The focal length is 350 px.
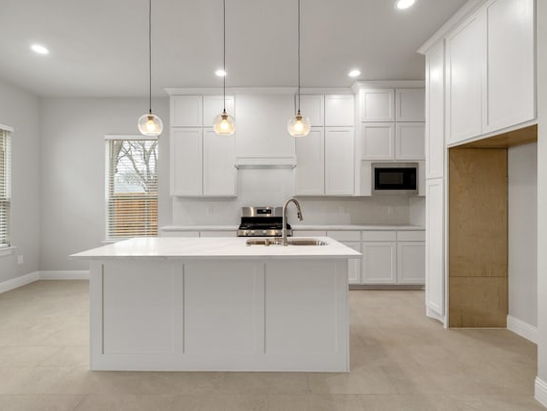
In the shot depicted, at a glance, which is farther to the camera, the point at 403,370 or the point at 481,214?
the point at 481,214

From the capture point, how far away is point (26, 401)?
82.3 inches

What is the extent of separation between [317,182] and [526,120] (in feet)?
9.47

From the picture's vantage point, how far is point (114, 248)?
8.38 feet

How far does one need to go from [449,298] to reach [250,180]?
3119 millimetres

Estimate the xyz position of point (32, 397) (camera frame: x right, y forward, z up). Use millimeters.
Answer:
(-1516, 2146, -1201)

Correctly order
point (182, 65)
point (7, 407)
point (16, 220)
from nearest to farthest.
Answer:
point (7, 407), point (182, 65), point (16, 220)

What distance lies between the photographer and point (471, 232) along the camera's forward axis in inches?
132

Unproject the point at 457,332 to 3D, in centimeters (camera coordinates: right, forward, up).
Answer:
(172, 330, -119)

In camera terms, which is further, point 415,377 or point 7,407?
point 415,377

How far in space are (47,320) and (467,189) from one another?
14.5ft

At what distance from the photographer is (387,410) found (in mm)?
2048

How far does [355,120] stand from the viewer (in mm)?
5015

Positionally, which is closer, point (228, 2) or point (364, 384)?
point (364, 384)

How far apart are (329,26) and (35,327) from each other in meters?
4.03

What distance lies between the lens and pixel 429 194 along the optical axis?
3.74m

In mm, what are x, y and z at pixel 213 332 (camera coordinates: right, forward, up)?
(-428, 2472, -907)

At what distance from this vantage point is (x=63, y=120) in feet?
17.6

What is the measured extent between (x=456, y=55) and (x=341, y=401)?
3.07 meters

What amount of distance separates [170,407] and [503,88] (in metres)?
3.15

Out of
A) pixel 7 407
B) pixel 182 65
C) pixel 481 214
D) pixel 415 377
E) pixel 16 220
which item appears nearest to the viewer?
pixel 7 407

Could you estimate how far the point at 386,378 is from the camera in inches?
94.9

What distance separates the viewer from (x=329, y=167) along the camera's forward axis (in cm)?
503
